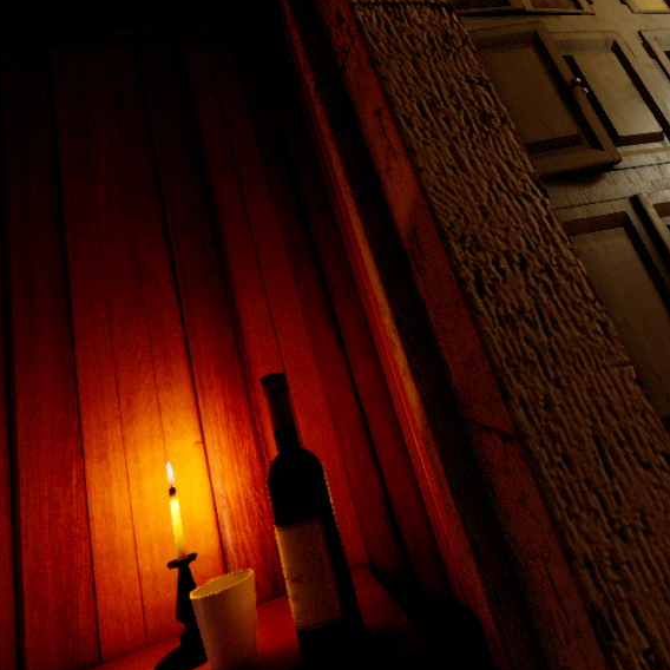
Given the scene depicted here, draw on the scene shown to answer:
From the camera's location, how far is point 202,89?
1474 millimetres

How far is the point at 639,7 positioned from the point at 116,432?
2068 millimetres

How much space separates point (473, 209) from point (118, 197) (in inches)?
46.7

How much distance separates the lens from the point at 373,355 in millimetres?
1213

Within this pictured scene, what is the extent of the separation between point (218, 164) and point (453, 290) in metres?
1.14

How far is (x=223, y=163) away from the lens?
4.52 ft

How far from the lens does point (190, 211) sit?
4.26ft

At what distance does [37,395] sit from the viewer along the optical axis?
1057mm

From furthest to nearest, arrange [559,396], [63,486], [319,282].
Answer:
1. [319,282]
2. [63,486]
3. [559,396]

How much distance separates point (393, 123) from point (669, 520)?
2.32ft

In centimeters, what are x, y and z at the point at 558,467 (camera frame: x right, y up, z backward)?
(29, -17, -48)

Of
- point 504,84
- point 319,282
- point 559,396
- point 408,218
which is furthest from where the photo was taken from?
point 319,282

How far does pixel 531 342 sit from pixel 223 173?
1221 millimetres

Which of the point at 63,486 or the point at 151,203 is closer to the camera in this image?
the point at 63,486

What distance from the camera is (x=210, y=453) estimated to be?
1062mm

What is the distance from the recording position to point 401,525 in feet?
3.48

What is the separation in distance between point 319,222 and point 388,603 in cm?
112

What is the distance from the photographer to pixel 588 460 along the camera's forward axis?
0.48 metres

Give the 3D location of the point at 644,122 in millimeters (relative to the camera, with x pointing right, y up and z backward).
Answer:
(830, 569, -977)

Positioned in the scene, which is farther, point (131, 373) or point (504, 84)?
point (131, 373)

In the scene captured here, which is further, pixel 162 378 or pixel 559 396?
pixel 162 378

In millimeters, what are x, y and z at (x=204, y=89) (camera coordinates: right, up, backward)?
(-497, 945, -1476)

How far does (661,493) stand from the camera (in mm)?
483
